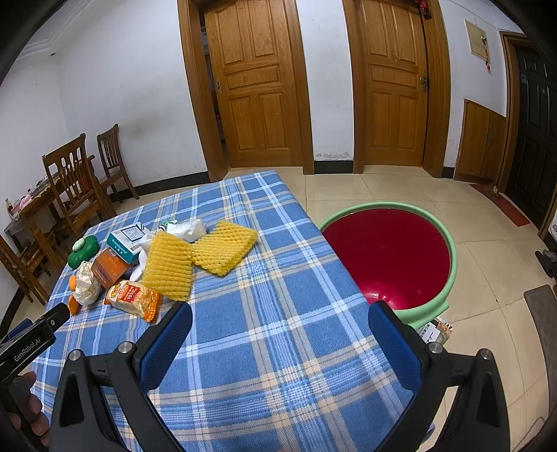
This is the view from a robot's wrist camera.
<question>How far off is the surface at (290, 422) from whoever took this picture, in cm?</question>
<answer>around 12.1 centimetres</answer>
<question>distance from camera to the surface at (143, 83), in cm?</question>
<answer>around 128.1 centimetres</answer>
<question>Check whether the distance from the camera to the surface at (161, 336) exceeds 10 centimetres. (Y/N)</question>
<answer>N</answer>
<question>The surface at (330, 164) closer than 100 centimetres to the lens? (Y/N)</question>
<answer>N</answer>
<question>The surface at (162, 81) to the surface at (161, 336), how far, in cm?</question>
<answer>around 216.5 centimetres</answer>
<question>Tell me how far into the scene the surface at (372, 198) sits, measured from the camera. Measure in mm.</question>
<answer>around 1430 millimetres</answer>
